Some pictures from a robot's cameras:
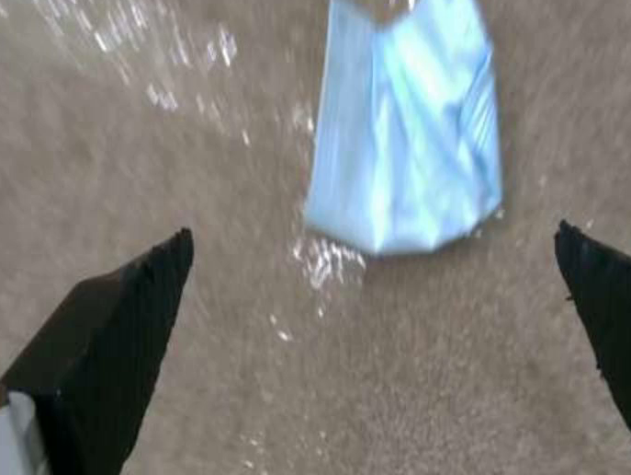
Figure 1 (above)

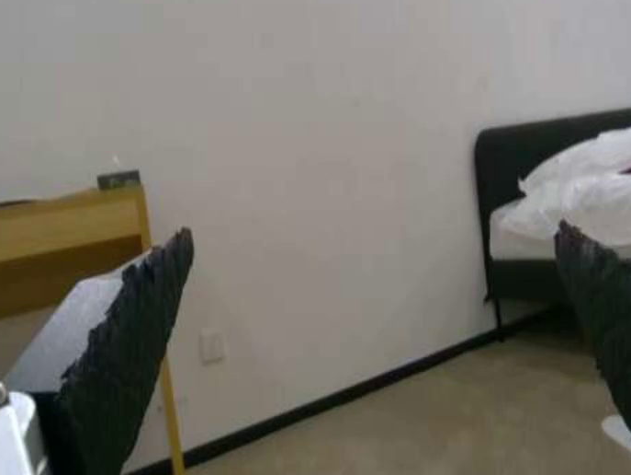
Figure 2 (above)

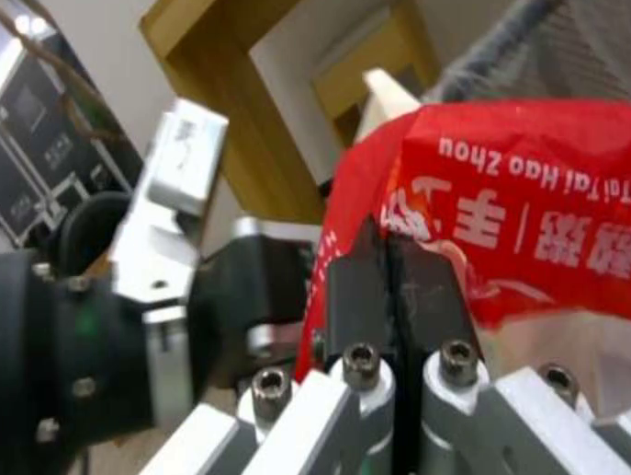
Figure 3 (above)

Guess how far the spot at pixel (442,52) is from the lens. 146.7 centimeters
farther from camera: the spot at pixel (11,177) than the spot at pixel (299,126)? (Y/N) Y
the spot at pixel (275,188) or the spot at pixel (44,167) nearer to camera the spot at pixel (275,188)
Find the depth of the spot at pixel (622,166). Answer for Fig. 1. 21.1 centimeters
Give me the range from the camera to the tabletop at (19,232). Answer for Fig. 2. 117.4 centimeters
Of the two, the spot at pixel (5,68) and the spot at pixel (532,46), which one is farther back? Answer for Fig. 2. the spot at pixel (532,46)
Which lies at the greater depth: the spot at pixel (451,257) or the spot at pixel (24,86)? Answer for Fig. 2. the spot at pixel (451,257)
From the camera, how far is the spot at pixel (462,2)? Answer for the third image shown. 138.0 centimeters
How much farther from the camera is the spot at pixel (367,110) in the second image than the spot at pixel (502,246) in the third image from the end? 175.3 centimeters
